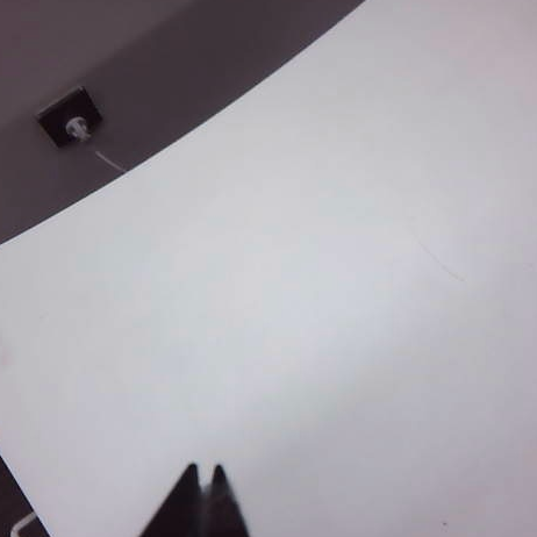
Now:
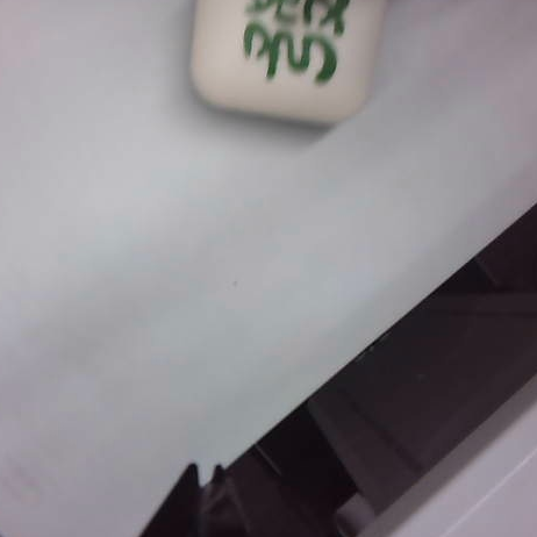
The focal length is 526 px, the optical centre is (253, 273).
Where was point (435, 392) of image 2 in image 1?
out of view
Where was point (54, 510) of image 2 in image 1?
out of view
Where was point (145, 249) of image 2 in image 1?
[352, 485]
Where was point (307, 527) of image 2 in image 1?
out of view
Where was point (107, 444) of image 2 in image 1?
out of view
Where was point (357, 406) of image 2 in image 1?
out of view
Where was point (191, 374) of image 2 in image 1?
out of view
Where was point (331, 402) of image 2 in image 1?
out of view
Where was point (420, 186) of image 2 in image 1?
out of view
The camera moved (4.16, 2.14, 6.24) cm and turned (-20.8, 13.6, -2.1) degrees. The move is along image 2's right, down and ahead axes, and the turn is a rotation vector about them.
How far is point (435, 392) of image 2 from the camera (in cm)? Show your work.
Same point in image 1: out of view, so can't triangulate
Depth by eye ≈ 59.3 cm
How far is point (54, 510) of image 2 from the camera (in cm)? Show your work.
Same point in image 1: out of view, so can't triangulate
Depth by eye ≈ 33.2 cm
